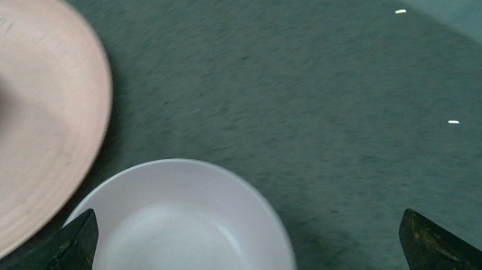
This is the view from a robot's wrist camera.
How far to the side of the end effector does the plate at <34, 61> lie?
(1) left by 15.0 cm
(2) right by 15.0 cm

(1) left by 15.0 cm

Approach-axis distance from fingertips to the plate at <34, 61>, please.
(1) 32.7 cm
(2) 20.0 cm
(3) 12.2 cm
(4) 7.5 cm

(2) 20.0 cm

